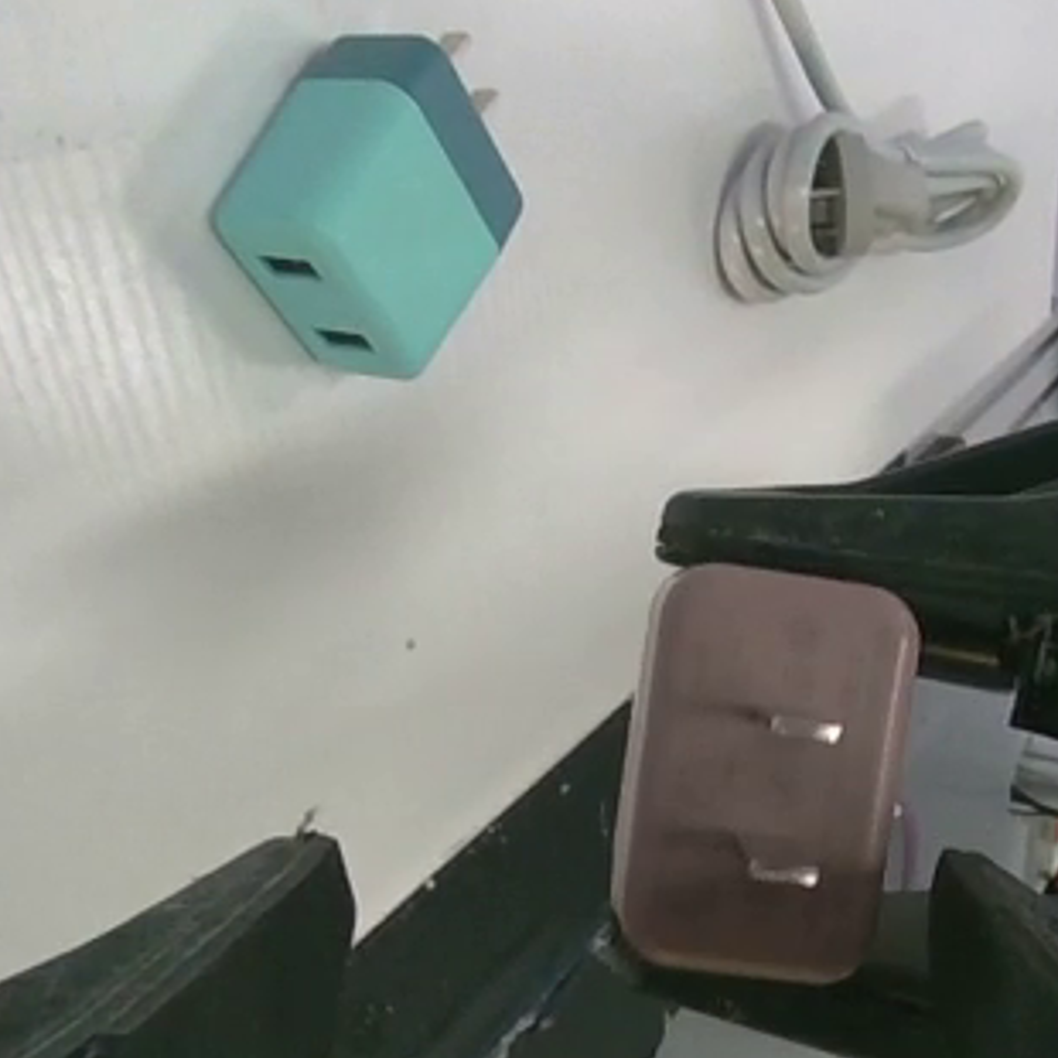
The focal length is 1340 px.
Can the hand, opened 2cm, get around the teal plug near (366, 213)? Return JSON.
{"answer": false}
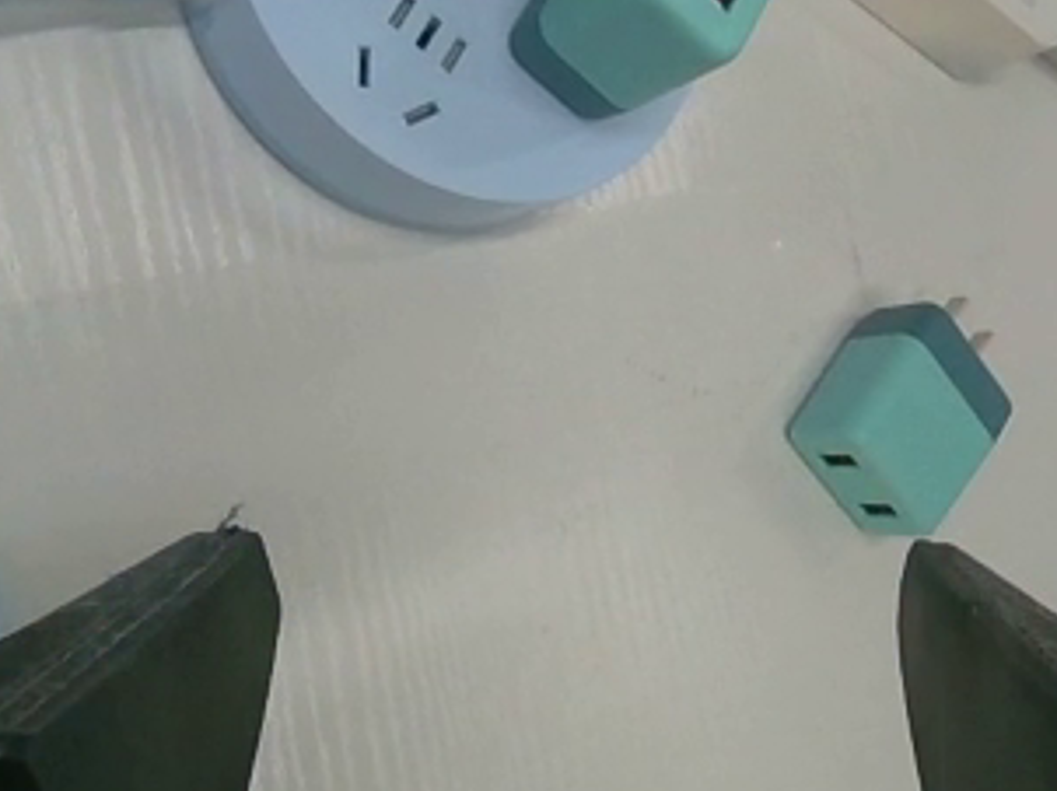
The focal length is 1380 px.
Can the hand, opened 10cm, get around the teal boxy plastic charger plug near (904, 414)? Return JSON.
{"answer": true}
